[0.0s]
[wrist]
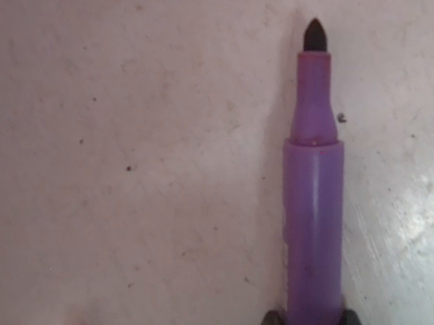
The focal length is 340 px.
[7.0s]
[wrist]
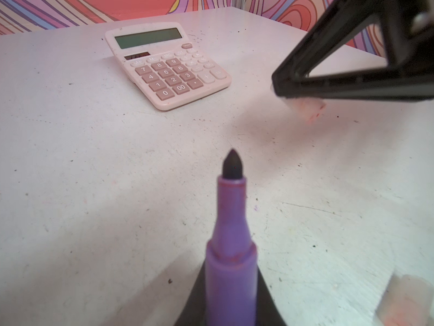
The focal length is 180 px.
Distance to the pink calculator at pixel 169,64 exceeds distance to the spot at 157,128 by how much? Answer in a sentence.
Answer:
That's about 4.8 cm.
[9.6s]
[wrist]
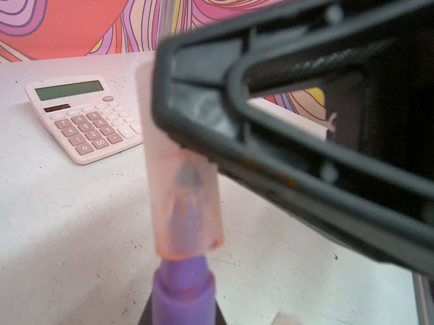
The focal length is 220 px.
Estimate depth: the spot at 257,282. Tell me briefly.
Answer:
20.9 cm, roughly.
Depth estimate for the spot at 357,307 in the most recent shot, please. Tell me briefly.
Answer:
Around 22.6 cm.
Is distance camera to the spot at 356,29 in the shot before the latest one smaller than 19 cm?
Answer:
Yep.
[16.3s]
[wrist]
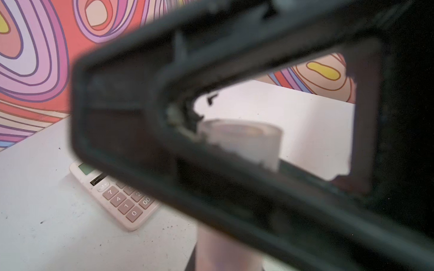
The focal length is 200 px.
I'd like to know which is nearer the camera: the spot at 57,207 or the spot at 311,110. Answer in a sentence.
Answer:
The spot at 57,207 is closer.
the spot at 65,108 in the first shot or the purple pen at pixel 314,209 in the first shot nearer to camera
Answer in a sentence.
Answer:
It looks like the purple pen at pixel 314,209 in the first shot is nearer.
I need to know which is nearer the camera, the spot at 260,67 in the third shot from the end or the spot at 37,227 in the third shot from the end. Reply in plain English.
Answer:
The spot at 37,227 in the third shot from the end, I think.
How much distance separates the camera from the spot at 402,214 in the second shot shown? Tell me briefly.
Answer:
Approximately 14.9 cm.
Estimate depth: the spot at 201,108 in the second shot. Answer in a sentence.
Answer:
It's 23.1 cm away.
